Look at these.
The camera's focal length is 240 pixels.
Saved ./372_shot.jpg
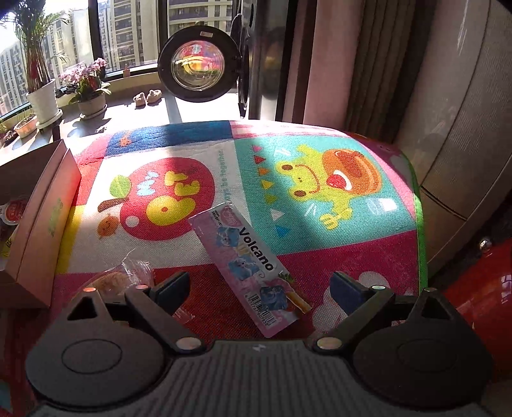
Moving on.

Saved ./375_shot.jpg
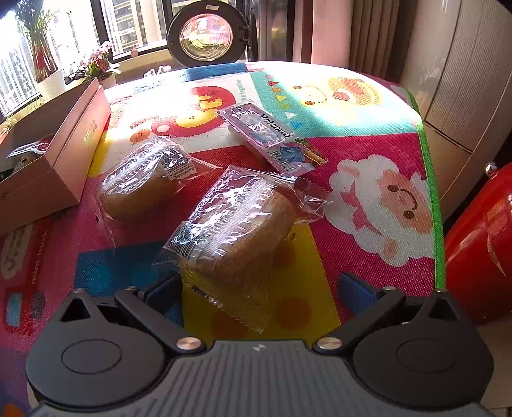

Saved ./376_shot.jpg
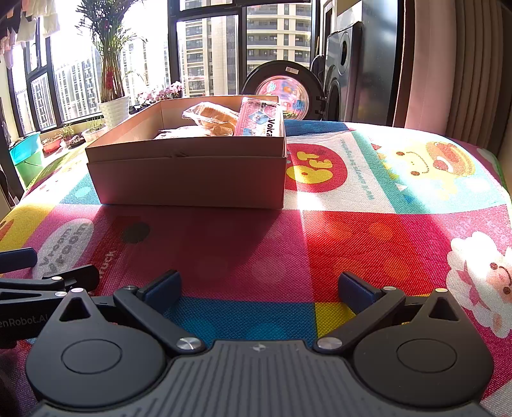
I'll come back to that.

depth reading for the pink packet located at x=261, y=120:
25.7 centimetres
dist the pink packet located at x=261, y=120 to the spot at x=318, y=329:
22.1 centimetres
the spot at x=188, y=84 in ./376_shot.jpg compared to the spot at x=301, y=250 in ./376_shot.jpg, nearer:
the spot at x=301, y=250 in ./376_shot.jpg
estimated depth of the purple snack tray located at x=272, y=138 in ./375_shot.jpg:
20.1 centimetres
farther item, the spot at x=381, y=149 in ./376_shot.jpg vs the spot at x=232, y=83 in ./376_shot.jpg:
the spot at x=232, y=83 in ./376_shot.jpg
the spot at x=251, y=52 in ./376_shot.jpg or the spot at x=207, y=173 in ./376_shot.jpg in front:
the spot at x=207, y=173 in ./376_shot.jpg
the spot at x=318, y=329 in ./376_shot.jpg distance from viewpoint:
12.9 centimetres
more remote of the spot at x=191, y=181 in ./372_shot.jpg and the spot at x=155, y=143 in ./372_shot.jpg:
the spot at x=155, y=143 in ./372_shot.jpg
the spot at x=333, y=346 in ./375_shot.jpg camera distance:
5.5 centimetres
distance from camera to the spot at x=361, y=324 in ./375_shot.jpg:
6.4 centimetres
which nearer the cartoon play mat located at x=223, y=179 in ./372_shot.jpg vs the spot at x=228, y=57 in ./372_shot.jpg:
the cartoon play mat located at x=223, y=179 in ./372_shot.jpg
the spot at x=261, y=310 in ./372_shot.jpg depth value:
15.9 centimetres
